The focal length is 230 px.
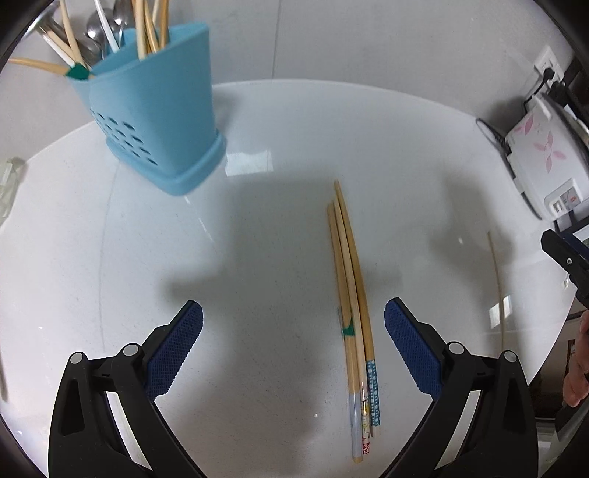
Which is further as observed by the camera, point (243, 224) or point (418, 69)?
point (418, 69)

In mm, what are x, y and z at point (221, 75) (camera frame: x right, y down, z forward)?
(-96, -226, 236)

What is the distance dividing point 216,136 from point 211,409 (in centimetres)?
23.7

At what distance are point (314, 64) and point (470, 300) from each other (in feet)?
1.178

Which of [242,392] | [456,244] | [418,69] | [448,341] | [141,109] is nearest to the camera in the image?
[141,109]

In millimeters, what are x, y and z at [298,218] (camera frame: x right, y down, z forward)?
(6, -20, 195)

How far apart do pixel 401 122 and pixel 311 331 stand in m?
0.299

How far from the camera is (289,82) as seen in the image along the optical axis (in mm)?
265

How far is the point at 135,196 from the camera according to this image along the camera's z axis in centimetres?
18.5

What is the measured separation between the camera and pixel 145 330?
14.8cm

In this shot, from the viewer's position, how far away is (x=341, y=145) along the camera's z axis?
0.232 metres

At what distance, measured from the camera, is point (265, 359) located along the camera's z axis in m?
0.154

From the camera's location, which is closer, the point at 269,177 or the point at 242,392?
the point at 242,392

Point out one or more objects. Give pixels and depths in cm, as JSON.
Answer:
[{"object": "blue holder", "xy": [155, 110], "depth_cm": 10.3}, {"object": "white counter", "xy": [258, 239], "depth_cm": 18.5}]

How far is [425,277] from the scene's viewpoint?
0.192 m

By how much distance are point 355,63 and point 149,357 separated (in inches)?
14.88

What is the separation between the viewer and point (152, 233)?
175mm

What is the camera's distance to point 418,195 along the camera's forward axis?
22.4 centimetres
